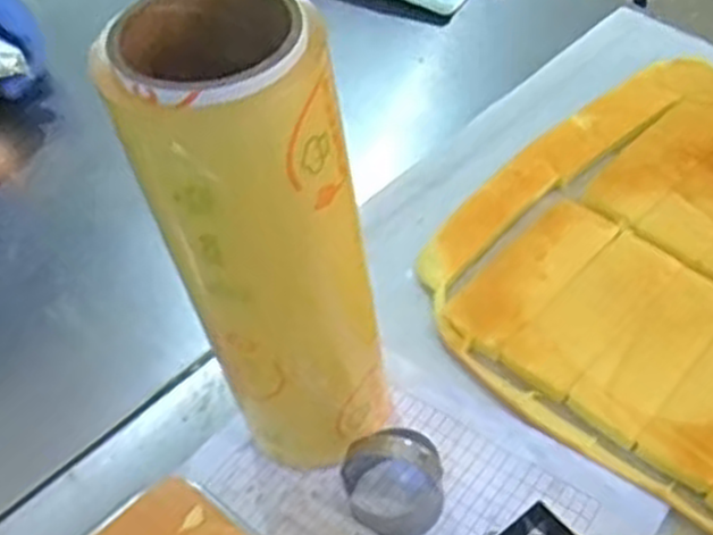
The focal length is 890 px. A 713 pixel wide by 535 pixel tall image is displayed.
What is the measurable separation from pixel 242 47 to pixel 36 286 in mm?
382

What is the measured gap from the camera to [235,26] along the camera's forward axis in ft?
1.44

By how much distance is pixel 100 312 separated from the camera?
2.353 ft

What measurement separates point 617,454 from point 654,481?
0.03 meters

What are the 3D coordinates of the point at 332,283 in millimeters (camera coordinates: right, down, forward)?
(-11, 10, 508)

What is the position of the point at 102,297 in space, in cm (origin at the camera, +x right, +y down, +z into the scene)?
(-19.0, 2.5, 72.6)

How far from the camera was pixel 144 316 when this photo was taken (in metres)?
0.70

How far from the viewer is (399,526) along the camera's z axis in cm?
56.5

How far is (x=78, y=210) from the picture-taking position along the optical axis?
78.3 cm

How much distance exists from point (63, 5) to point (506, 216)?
61.6 centimetres

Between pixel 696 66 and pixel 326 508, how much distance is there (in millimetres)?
514

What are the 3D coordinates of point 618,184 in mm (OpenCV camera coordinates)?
(217, -68, 721)

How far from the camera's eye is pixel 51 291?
2.433 ft

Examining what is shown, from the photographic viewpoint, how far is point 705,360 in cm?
60.2

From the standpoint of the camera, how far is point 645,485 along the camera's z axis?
0.56m

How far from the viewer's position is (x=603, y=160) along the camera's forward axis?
0.75 metres

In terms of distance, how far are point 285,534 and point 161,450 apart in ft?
0.36

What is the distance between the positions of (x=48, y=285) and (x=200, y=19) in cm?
37.4
